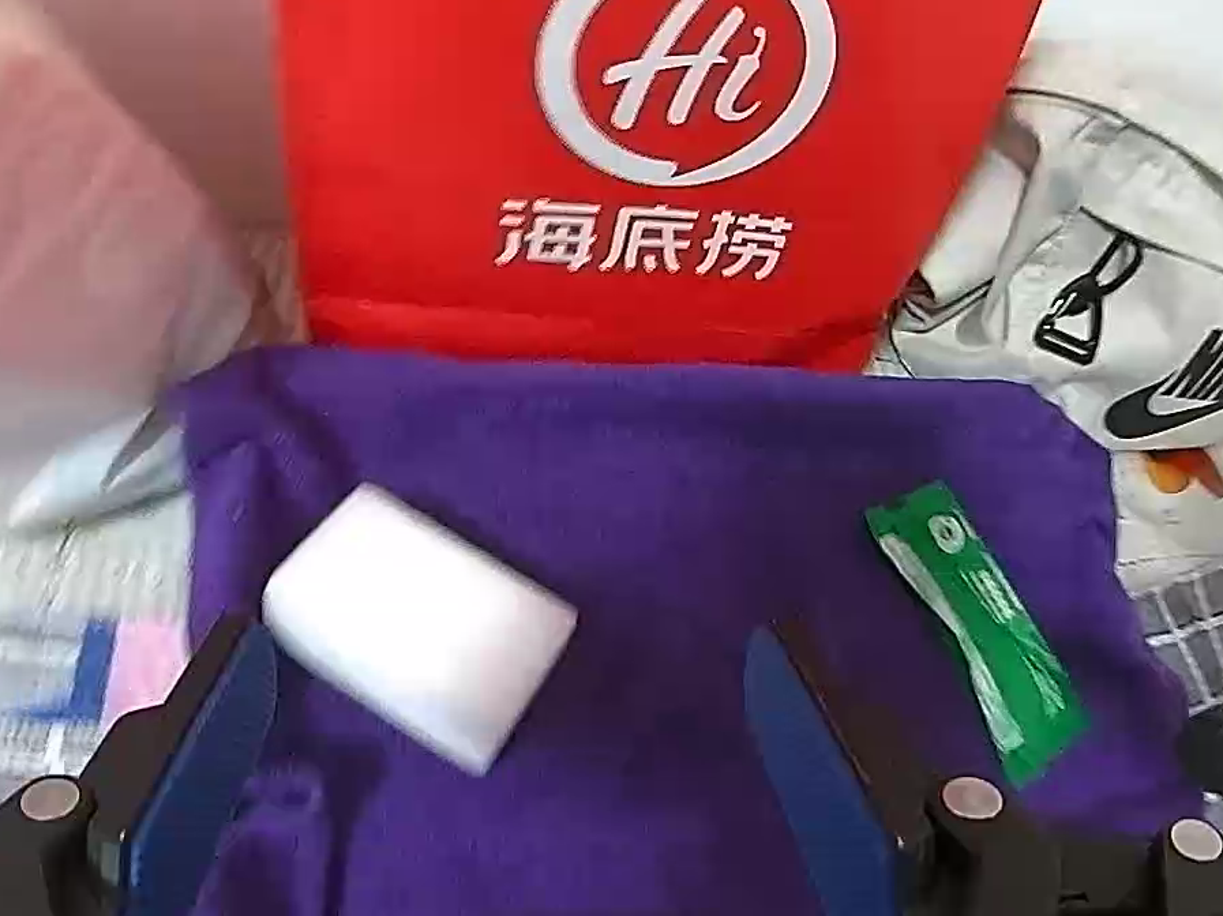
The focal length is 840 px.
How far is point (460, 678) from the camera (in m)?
0.225
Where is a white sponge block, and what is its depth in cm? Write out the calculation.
Pixel: (383, 603)
Opposite edges: (295, 550), (530, 696)
Size in pixels = sqrt((530 - 295)^2 + (696 - 550)^2) = 277 px
Physical size: about 8.0 cm
Distance from the camera = focal length * physical size / size in pixels = 840 * 8.0 / 277 = 24.3 cm
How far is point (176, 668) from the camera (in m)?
0.247
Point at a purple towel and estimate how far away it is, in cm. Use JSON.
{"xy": [618, 867], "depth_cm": 21.9}
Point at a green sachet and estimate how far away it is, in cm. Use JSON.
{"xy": [1019, 683], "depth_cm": 26.7}
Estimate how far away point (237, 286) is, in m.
0.284
